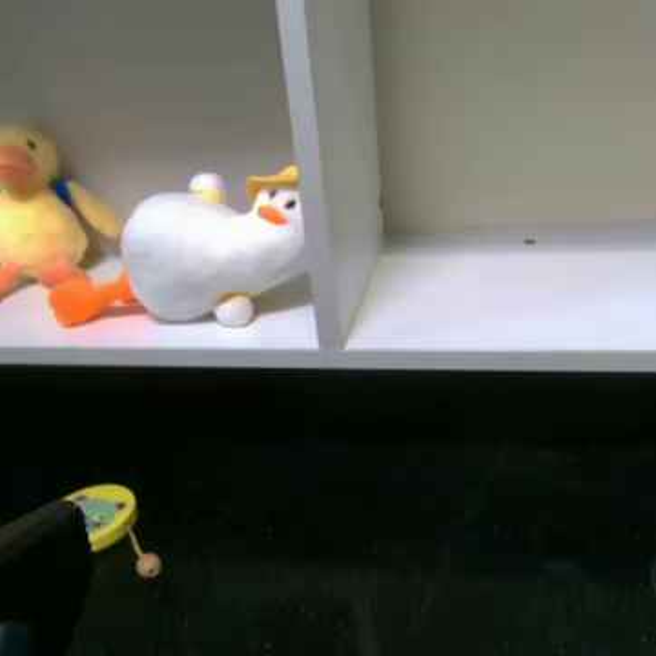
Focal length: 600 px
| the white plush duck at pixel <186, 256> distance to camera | 0.334 m |
